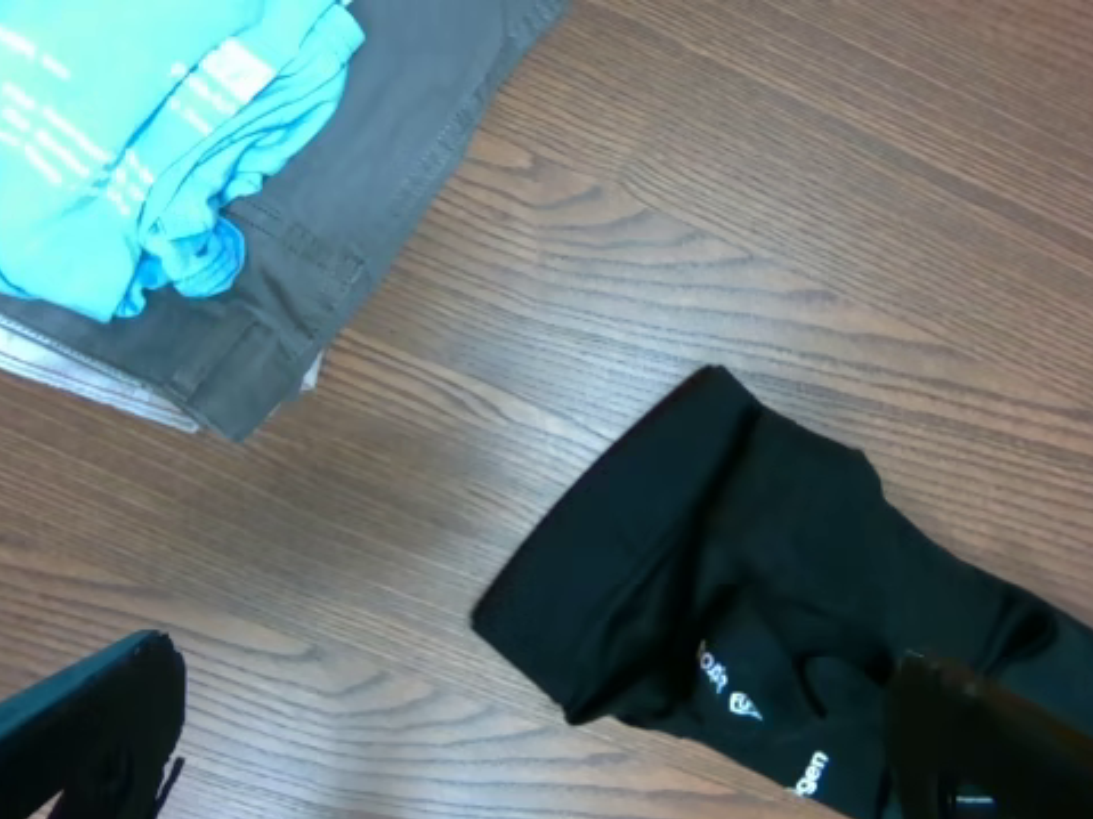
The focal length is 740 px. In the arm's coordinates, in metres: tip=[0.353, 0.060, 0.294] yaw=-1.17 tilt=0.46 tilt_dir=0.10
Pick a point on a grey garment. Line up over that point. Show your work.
Grey garment: pixel (220, 352)
Going straight down, the gripper lands at: (455, 463)
Offset right in the picture ≈ -0.099 m
Offset up in the picture ≈ 0.053 m
Picture right, in the arm's axes = (cos(yaw), sin(yaw)) = (cos(-1.17), sin(-1.17)) = (0.390, -0.921)
Picture up, in the arm's axes = (-sin(yaw), cos(yaw)) = (0.921, 0.390)
Move = offset right × picture right + offset up × picture up = -0.099 × (0.390, -0.921) + 0.053 × (0.921, 0.390) = (0.010, 0.112) m
New position = tip + move = (0.353, 0.060) + (0.010, 0.112) = (0.363, 0.172) m
Length of the move = √(0.010² + 0.112²) = 0.112 m
Already lined up (within 0.02 m)? 0.112 ≥ 0.02, so no
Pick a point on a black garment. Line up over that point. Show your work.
Black garment: pixel (710, 603)
Going straight down, the gripper lands at: (455, 463)
Offset right in the picture ≈ 0.139 m
Offset up in the picture ≈ -0.076 m
Picture right, in the arm's axes = (cos(yaw), sin(yaw)) = (cos(-1.17), sin(-1.17)) = (0.390, -0.921)
Picture up, in the arm's axes = (-sin(yaw), cos(yaw)) = (0.921, 0.390)
Move = offset right × picture right + offset up × picture up = 0.139 × (0.390, -0.921) + (-0.076) × (0.921, 0.390) = (-0.016, -0.158) m
New position = tip + move = (0.353, 0.060) + (-0.016, -0.158) = (0.337, -0.098) m
Length of the move = √((-0.016)² + (-0.158)²) = 0.159 m
Already lined up (within 0.02 m)? 0.159 ≥ 0.02, so no
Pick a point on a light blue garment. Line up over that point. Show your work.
Light blue garment: pixel (51, 133)
Going straight down, the gripper lands at: (455, 463)
Offset right in the picture ≈ -0.156 m
Offset up in the picture ≈ 0.134 m
Picture right, in the arm's axes = (cos(yaw), sin(yaw)) = (cos(-1.17), sin(-1.17)) = (0.390, -0.921)
Picture up, in the arm's axes = (-sin(yaw), cos(yaw)) = (0.921, 0.390)
Move = offset right × picture right + offset up × picture up = -0.156 × (0.390, -0.921) + 0.134 × (0.921, 0.390) = (0.063, 0.196) m
New position = tip + move = (0.353, 0.060) + (0.063, 0.196) = (0.416, 0.256) m
Length of the move = √(0.063² + 0.196²) = 0.206 m
Already lined up (within 0.02 m)? 0.206 ≥ 0.02, so no
